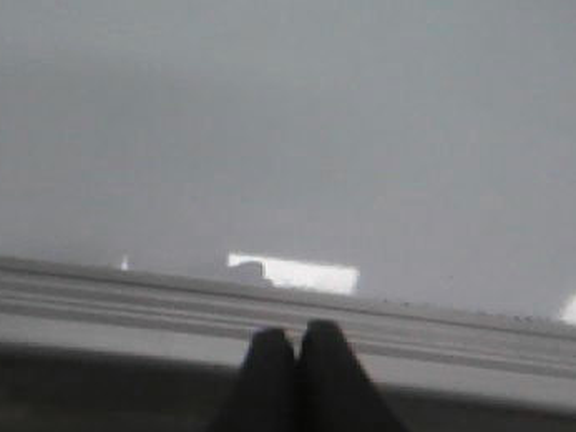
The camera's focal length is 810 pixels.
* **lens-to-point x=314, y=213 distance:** 7.2 inches
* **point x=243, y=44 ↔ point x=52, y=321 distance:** 2.9 inches
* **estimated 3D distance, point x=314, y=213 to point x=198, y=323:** 1.4 inches
